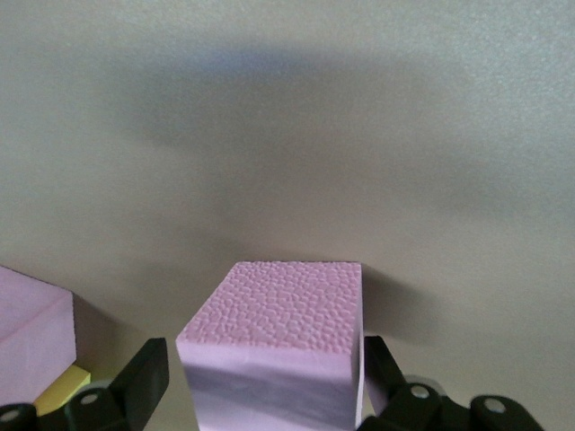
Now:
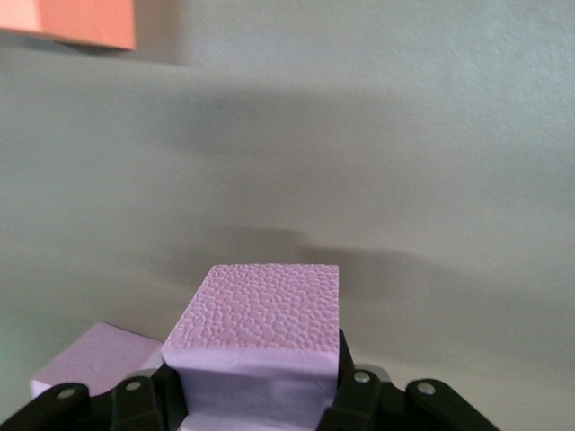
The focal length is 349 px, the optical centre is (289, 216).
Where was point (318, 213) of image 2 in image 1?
[270, 104]
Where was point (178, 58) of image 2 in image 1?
out of view
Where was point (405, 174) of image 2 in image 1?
[404, 37]
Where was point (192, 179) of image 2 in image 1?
[91, 49]
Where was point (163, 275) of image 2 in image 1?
[63, 198]
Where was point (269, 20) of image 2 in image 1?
out of view
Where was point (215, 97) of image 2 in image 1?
out of view
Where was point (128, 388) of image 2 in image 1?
on the gripper
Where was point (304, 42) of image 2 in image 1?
out of view
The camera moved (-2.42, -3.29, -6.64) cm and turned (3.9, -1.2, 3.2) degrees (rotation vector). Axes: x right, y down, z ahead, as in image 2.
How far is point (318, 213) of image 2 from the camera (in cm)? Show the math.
Match in image 1: (270, 104)
Lens distortion: small
With the camera's turn undone = (270, 104) rotated by (-3.9, 1.2, -3.2) degrees = (272, 131)
Shift in y = 131 - 213 = -82 px
Pixels from centre = 131 - 216 = -85 px
Depth = (focal length * move down - pixels from centre * move ahead) / shift = (349 * (-3.29) - (-85) * (-6.64)) / (-82) = (-1148.21 - 564.4) / (-82) = -1712.61 / (-82) = 20.9 cm
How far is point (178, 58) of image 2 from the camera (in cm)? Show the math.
Match in image 1: out of view, so can't triangulate
Depth ≈ 19.8 cm
